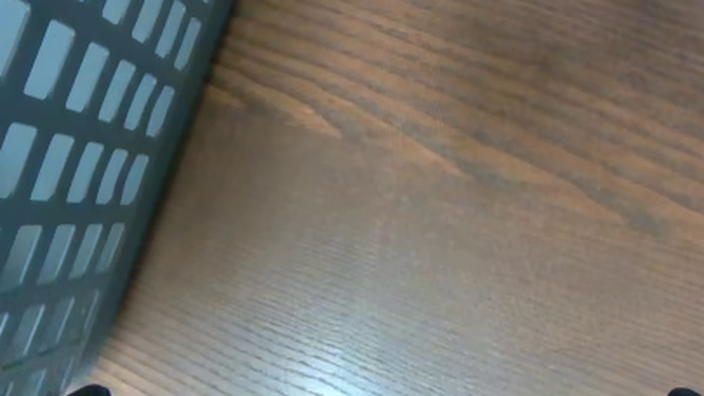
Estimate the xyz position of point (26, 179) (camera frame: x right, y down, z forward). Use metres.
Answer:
(-0.116, -0.006, 0.207)

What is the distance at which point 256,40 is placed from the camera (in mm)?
341

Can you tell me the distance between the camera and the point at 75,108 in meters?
0.220

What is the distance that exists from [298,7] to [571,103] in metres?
0.166

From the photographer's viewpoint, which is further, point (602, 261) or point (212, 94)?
point (212, 94)

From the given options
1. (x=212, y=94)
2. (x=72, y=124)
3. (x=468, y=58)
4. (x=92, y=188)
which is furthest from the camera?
(x=212, y=94)

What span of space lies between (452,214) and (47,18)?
208 millimetres

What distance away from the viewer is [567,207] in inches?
11.81

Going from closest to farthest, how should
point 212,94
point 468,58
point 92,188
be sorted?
point 92,188, point 468,58, point 212,94

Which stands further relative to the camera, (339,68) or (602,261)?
(339,68)

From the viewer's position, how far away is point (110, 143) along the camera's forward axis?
0.836ft

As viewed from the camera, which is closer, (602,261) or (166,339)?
(602,261)

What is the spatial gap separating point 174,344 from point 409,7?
23.9cm

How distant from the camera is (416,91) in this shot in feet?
1.053

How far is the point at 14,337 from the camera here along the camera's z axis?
0.775 ft

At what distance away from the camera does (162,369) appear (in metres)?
0.335

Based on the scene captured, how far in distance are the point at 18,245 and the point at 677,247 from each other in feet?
1.003

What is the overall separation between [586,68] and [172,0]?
214 mm

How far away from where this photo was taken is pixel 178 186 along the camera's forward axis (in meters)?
0.343

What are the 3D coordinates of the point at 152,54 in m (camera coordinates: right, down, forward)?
(-0.090, -0.065, 0.262)

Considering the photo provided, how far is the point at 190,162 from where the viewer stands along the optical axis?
343mm

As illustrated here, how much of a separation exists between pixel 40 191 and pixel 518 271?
22.8 cm

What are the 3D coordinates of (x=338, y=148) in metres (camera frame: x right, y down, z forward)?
(-0.007, -0.028, 0.327)
